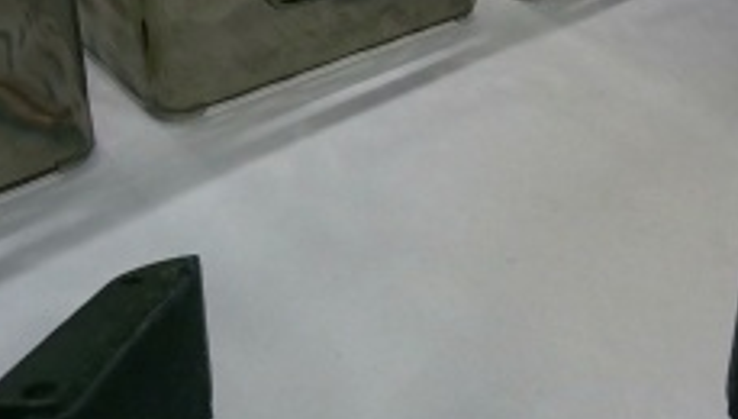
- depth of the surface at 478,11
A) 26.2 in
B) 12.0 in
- B)
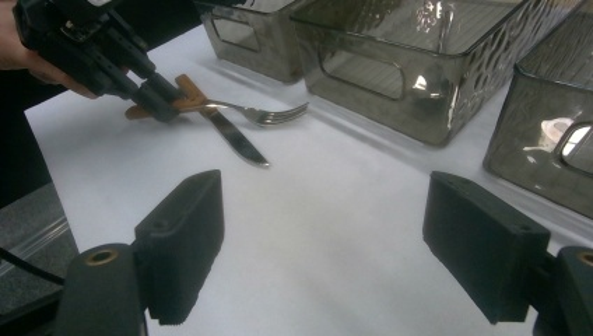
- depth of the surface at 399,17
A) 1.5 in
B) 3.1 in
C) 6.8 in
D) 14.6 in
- D)
